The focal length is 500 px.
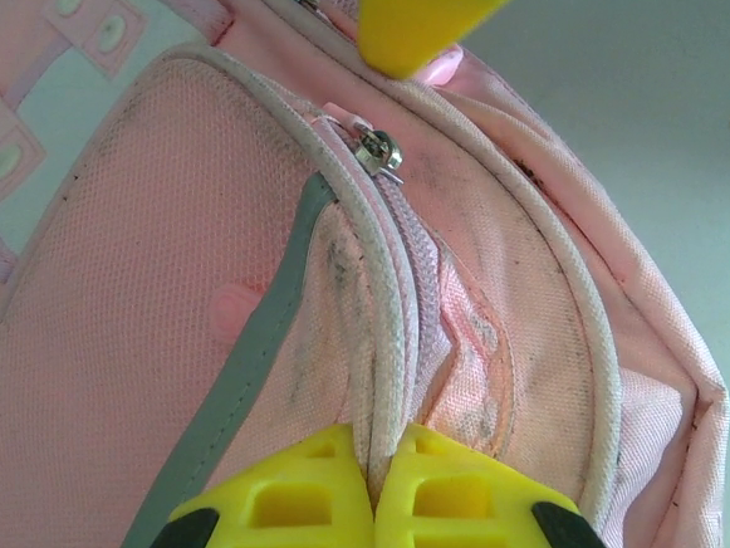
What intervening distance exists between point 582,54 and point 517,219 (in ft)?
0.64

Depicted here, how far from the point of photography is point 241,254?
11.7 cm

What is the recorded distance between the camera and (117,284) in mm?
132

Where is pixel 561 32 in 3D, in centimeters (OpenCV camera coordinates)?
(10.7, -13.3, 26.6)

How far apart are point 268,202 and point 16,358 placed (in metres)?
0.10

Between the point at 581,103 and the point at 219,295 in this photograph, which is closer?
the point at 219,295

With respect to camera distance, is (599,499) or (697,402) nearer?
(599,499)

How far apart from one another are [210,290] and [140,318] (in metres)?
0.02

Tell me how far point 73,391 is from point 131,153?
69mm

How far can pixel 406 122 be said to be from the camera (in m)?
0.13

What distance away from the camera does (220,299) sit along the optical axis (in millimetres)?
118

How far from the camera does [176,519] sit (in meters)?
0.06

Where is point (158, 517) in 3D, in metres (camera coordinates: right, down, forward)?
(-0.048, 0.056, 0.114)

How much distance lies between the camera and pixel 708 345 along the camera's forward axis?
0.712 feet

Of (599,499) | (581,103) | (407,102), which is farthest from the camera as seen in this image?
(581,103)

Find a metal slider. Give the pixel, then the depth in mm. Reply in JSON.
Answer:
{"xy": [377, 152], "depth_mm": 105}

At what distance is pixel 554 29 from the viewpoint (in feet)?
0.88

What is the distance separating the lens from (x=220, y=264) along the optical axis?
0.392 feet
